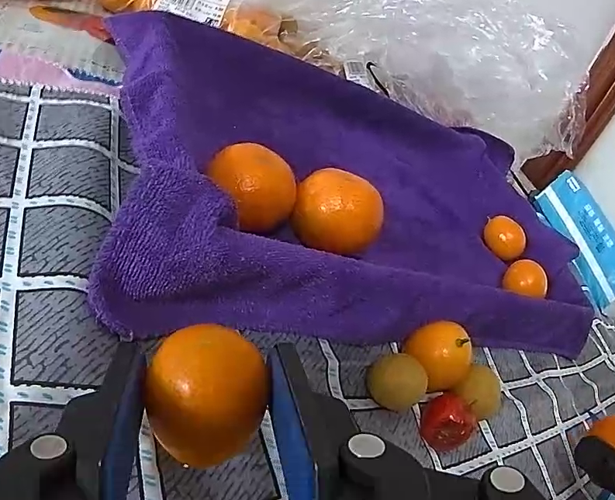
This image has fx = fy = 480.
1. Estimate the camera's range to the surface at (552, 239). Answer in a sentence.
The surface at (552, 239) lies at roughly 14.5 in from the camera.
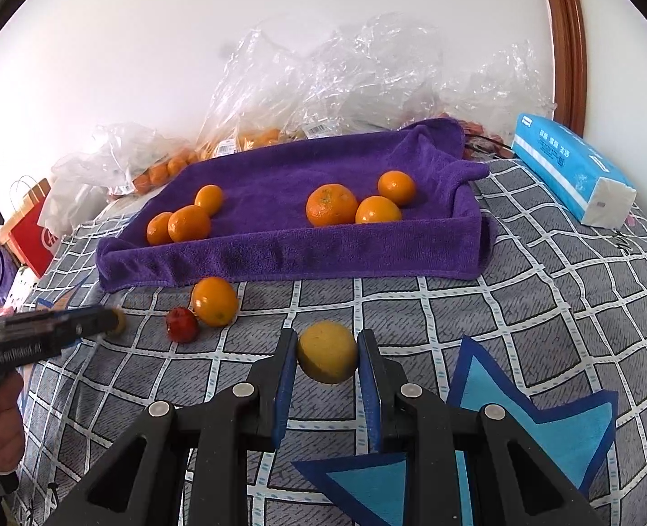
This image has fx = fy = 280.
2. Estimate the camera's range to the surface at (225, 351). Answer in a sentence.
The surface at (225, 351) lies at roughly 6.2 in from the camera.
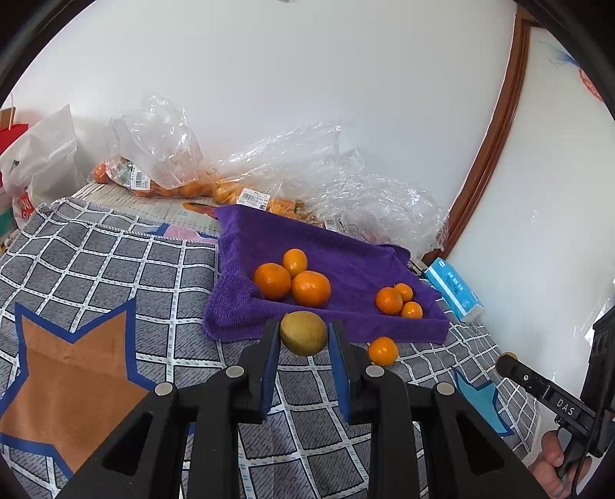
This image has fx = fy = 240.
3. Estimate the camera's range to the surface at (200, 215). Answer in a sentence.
The surface at (200, 215) lies at roughly 13.4 in from the camera.
